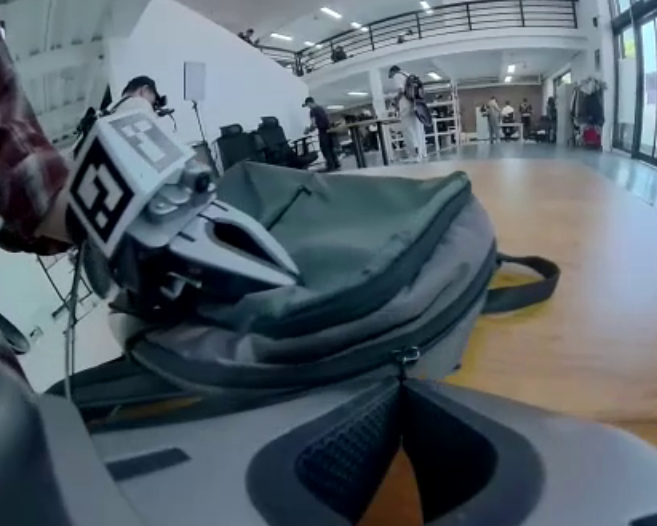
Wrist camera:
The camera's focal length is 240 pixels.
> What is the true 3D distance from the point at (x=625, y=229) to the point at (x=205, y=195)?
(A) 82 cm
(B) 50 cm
B
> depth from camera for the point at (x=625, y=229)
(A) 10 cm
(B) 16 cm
B
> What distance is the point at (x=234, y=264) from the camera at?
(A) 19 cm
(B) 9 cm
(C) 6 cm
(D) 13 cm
A
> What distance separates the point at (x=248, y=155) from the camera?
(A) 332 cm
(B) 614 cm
A
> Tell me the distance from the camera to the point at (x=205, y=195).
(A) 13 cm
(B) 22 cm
B
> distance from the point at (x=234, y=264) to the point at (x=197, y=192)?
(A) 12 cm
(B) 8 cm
B
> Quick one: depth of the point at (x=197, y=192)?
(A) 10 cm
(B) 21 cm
B
